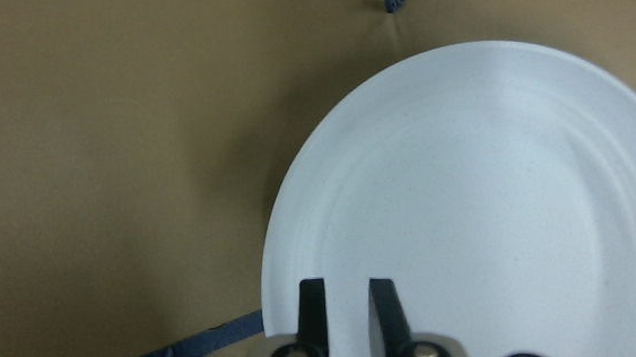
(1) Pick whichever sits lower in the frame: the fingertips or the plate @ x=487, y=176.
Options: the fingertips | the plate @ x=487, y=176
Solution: the fingertips
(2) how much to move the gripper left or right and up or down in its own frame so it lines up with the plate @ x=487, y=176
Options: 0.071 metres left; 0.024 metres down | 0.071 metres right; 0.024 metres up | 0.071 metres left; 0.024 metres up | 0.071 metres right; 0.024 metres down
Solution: 0.071 metres right; 0.024 metres up
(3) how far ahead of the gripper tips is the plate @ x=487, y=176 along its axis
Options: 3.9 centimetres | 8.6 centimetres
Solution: 8.6 centimetres
